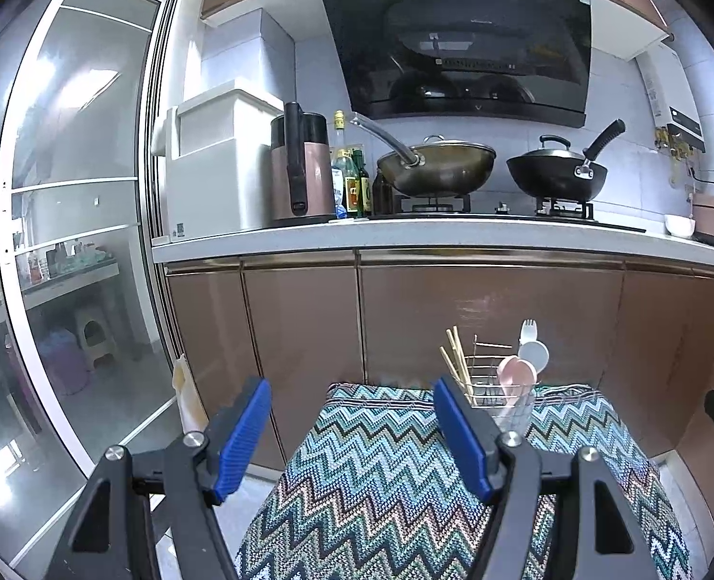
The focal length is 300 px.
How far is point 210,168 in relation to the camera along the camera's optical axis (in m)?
0.555

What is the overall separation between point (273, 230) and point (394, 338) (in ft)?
1.041

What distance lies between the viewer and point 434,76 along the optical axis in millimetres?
755

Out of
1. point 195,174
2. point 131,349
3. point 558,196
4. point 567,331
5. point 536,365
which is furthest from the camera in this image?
point 131,349

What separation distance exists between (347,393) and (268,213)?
435 millimetres

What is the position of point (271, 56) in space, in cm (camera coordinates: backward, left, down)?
(-74.9, 29.1, -81.9)

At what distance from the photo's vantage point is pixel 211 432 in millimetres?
78

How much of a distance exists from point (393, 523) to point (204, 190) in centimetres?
71.4

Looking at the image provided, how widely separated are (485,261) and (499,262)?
0.026 metres

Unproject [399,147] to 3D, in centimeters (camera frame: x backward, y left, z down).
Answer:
(-56.5, -8.9, -30.1)

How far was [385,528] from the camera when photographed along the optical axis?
0.273 m

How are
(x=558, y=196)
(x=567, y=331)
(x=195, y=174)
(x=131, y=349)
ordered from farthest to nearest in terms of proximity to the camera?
(x=131, y=349) > (x=558, y=196) > (x=195, y=174) > (x=567, y=331)

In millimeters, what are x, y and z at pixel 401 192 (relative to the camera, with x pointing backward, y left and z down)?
(-765, -122, -265)

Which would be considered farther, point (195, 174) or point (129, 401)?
point (129, 401)

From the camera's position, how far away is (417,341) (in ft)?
1.833

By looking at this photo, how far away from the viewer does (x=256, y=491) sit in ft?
2.560

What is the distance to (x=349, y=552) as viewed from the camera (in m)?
0.240

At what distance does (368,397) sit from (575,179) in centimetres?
72.1

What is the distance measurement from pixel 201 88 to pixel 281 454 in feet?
4.055

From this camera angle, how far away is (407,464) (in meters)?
0.381

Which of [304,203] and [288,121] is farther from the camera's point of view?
[304,203]

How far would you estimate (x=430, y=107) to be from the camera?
2.823ft

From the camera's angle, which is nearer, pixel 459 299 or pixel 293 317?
pixel 459 299
